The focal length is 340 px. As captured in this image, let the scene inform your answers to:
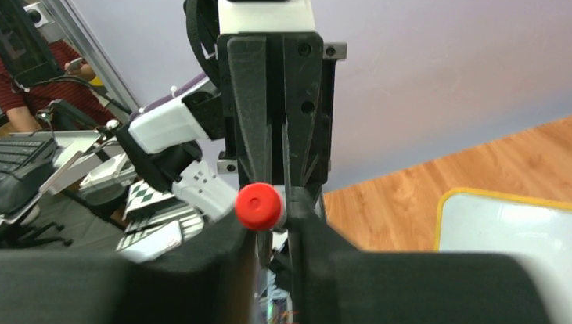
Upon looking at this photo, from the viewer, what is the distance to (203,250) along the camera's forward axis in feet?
0.262

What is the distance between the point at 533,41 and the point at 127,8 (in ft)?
2.663

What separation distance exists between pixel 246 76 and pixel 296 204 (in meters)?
0.093

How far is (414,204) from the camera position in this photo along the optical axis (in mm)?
691

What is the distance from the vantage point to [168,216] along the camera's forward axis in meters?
0.985

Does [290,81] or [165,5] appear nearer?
[290,81]

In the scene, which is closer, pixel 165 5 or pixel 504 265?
pixel 504 265

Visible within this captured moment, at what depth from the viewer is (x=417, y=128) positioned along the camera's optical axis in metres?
0.781

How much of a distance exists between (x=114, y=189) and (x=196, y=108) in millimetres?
1362

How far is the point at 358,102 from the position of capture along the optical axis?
29.20 inches

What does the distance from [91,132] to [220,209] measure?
0.851ft

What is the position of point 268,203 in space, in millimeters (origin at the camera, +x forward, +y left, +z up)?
(99, 5, -12)

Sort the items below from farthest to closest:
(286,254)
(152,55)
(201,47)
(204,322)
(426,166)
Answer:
(426,166) → (152,55) → (286,254) → (201,47) → (204,322)

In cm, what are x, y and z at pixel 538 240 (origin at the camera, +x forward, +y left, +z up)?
(31.3, -23.8, -7.4)

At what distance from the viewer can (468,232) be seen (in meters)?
0.353

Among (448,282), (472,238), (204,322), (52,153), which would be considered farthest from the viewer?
(52,153)

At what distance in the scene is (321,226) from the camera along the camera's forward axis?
0.099m

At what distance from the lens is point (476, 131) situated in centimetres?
79.1

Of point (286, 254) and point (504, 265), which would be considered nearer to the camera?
point (504, 265)

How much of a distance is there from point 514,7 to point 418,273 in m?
0.808

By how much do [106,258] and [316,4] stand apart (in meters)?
0.670

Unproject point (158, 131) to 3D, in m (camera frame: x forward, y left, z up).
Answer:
(0.437, 0.166, 0.041)

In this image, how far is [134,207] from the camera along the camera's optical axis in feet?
3.405
